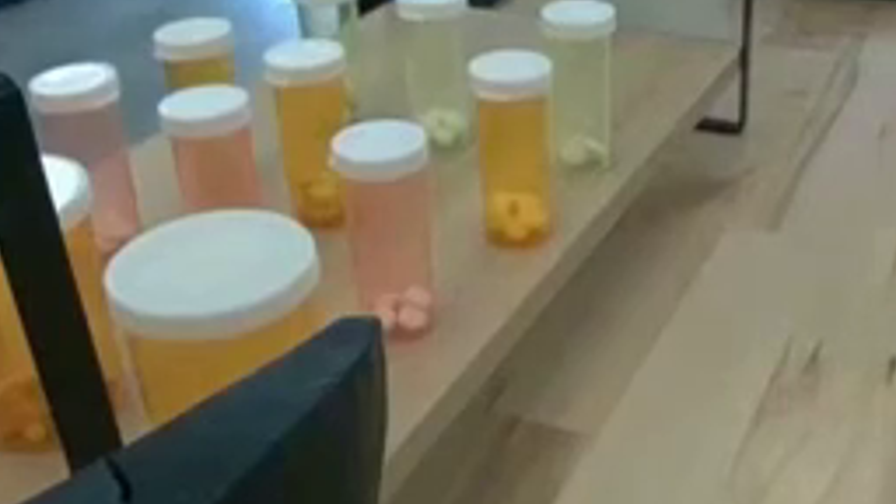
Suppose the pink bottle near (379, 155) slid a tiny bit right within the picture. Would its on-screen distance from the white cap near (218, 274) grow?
yes
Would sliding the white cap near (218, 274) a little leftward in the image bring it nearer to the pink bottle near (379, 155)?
no
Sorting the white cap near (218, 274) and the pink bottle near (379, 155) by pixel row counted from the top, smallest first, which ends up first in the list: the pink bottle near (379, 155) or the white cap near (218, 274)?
the pink bottle
